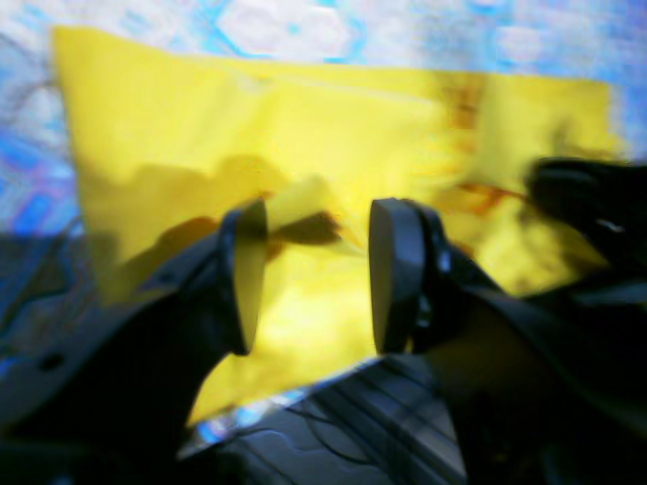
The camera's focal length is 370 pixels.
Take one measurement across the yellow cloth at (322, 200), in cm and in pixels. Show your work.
True span ≈ 18.9 cm
Edge pixels: (303, 384), (337, 66)
Apparent span = sqrt((337 - 303)^2 + (384 - 66)^2) = 320 px
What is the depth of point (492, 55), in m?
0.291
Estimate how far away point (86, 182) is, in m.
0.148
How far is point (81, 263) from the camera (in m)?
0.157
